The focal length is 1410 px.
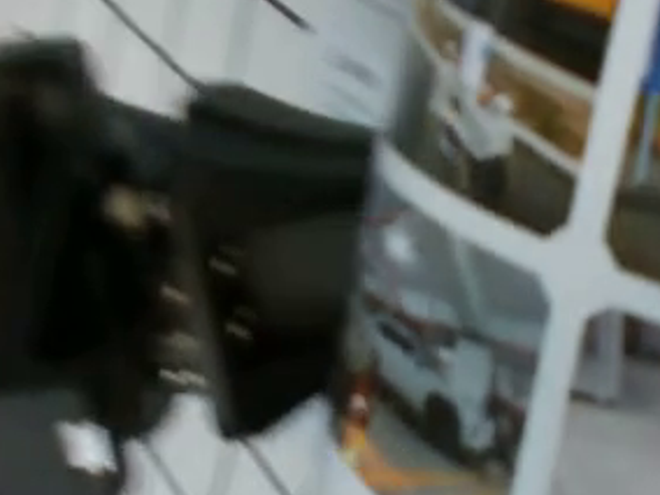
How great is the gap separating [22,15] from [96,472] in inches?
18.13

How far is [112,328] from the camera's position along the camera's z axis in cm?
25.6

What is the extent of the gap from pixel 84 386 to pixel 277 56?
222 mm

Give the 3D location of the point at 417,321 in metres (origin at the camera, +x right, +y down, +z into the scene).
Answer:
(0.009, 0.008, 0.146)

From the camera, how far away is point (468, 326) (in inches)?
5.54

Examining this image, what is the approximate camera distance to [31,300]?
0.809 ft

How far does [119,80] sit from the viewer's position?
559 mm

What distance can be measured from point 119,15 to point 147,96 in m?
0.046

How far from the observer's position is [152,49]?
53.4cm

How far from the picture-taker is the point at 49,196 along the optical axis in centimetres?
25.4

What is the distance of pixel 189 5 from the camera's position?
0.508m

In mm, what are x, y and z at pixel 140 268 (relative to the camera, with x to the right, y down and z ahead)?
(-35, 4, 263)

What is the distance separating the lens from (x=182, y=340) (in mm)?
261

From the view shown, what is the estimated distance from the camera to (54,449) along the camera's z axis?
0.240 m

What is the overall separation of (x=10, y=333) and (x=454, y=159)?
124mm

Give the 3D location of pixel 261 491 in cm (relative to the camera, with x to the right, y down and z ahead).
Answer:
(-2.2, 7.7, 44.3)

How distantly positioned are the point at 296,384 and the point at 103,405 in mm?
37
